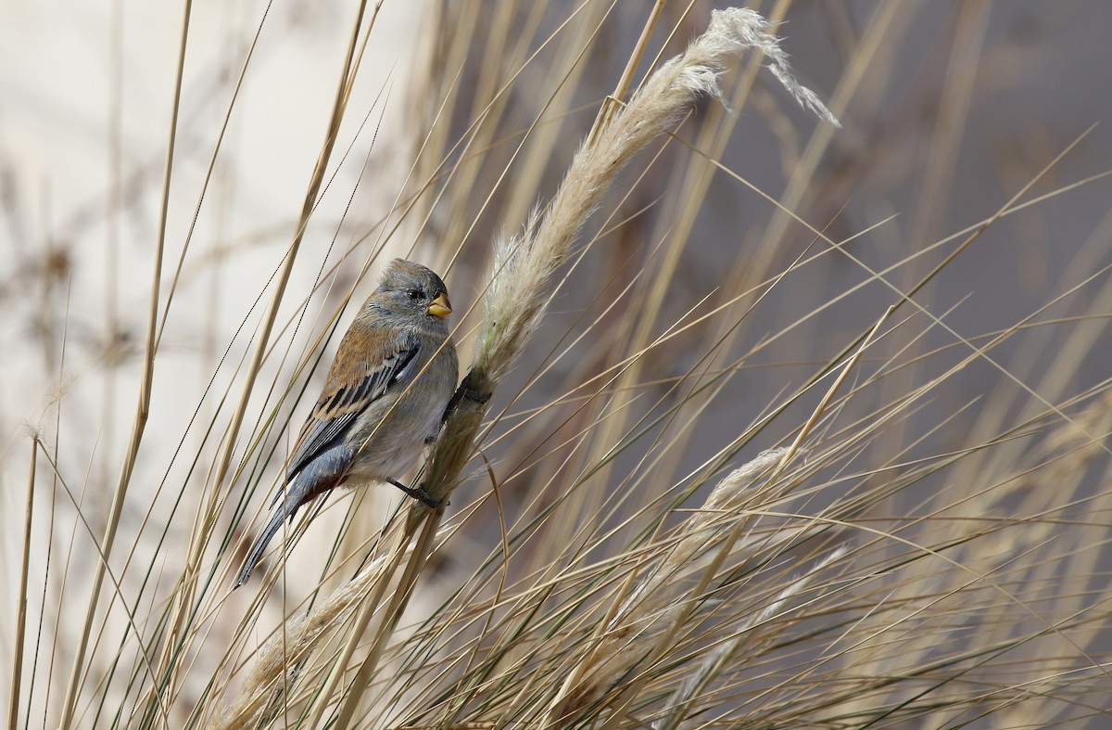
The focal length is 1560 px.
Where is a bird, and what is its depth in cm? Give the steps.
Location: (374, 399)
Edges: (239, 585), (441, 280)
Apparent size = √((441 − 239)² + (585 − 280)²) = 366 px
True size ≈ 12.2 cm
Distance = focal length × true size / apparent size = 1560 × 12.2 / 366 = 52.0 cm
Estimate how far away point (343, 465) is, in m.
0.504
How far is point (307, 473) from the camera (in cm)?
50.6
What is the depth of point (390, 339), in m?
0.539
